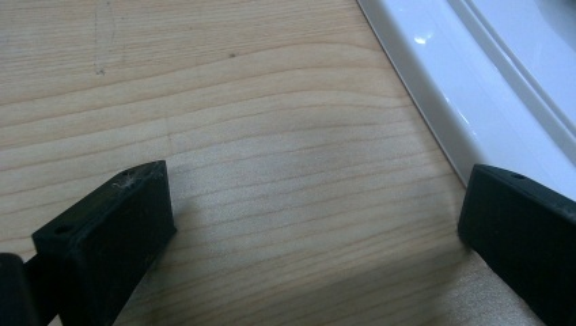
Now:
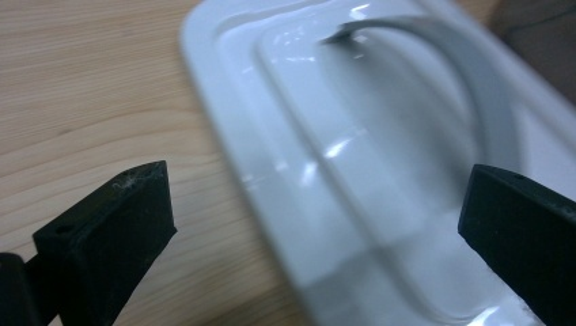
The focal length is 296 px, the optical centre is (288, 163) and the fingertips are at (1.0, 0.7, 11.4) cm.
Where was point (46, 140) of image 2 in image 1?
[214, 62]
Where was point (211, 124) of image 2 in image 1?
[395, 65]
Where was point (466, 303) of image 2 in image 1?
out of view
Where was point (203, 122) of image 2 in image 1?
[385, 62]
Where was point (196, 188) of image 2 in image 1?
[384, 133]
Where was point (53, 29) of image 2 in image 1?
out of view
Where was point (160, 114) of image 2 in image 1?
[336, 48]
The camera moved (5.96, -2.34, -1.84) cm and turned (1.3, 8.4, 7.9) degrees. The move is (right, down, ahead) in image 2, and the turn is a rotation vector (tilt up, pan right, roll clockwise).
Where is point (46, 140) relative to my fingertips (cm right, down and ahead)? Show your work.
Same point in image 1: (214, 62)
Lens distortion: small
Without the rotation = (214, 62) rotated by (-1.3, -8.4, -7.9) degrees = (153, 79)
Parallax in x = 153 - 46 = 107 px
Pixels from centre = 153 - 288 = -135 px
Depth = (focal length * move right - pixels from centre * move ahead) / parallax = (296 * 5.96 - (-135) * (-1.84)) / 107 = (1764.16 - 248.4) / 107 = 1515.76 / 107 = 14.2 cm
Right of the camera = (x - centre x) * depth / focal length = (46 - 288) * 14.2 / 296 = -11.6 cm
Down from the camera = (y - centre y) * depth / focal length = (140 - 163) * 14.2 / 296 = -1.1 cm
From the fingertips = (right, down, depth) - fingertips = (-11.6, -1.1, 14.2) - (1.0, 0.7, 11.4) = (-12.6, -1.8, 2.8) cm
Between the fingers? no
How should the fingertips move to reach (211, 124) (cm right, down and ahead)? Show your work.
Same point in image 1: (395, 65)
Lens distortion: small
Without the rotation = (395, 65) rotated by (-1.3, -8.4, -7.9) degrees = (334, 66)
Parallax in x = 334 - 211 = 123 px
Pixels from centre = 334 - 288 = 46 px
Depth = (focal length * move right - pixels from centre * move ahead) / parallax = (296 * 5.96 - 46 * (-1.84)) / 123 = (1764.16 - (-84.64)) / 123 = 1848.8 / 123 = 15.0 cm
Right of the camera = (x - centre x) * depth / focal length = (211 - 288) * 15.0 / 296 = -3.9 cm
Down from the camera = (y - centre y) * depth / focal length = (124 - 163) * 15.0 / 296 = -2.0 cm
From the fingertips = (right, down, depth) - fingertips = (-3.9, -2.0, 15.0) - (1.0, 0.7, 11.4) = (-4.9, -2.7, 3.6) cm
Between the fingers? no
